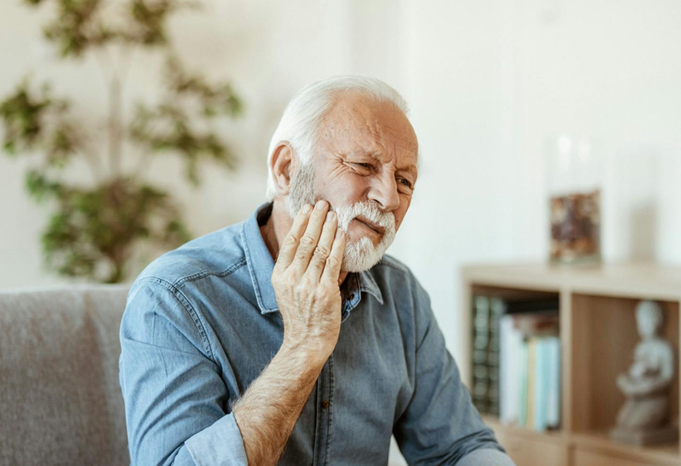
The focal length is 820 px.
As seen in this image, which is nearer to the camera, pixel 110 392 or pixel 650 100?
pixel 110 392

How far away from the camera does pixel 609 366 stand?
208cm

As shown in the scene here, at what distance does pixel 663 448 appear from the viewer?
6.16 feet

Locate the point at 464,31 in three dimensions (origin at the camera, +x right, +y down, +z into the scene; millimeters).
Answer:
(411, -666, 2760)

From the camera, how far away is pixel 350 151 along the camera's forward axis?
125 centimetres

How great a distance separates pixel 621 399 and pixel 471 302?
17.6 inches

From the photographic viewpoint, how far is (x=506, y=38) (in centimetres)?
265

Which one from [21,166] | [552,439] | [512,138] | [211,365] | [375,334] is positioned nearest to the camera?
[211,365]

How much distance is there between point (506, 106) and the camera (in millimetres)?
2675

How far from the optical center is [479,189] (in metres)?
2.77

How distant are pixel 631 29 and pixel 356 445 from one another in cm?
156

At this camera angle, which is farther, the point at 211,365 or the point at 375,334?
the point at 375,334

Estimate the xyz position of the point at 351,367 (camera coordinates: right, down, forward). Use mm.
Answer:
(18, 220, 1335)

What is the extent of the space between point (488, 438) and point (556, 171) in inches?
39.3

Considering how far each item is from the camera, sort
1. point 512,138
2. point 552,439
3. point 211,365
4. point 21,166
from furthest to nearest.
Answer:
1. point 21,166
2. point 512,138
3. point 552,439
4. point 211,365

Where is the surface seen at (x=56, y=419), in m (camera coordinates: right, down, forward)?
(-0.49, 0.32, 1.39)

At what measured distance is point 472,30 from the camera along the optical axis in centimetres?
274

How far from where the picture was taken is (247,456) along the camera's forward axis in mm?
1051

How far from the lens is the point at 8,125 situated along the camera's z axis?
9.74 feet

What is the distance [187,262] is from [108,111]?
7.74 ft

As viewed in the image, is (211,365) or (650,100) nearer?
(211,365)

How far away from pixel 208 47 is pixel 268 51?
14.7 inches

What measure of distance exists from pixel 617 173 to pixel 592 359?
0.59 metres
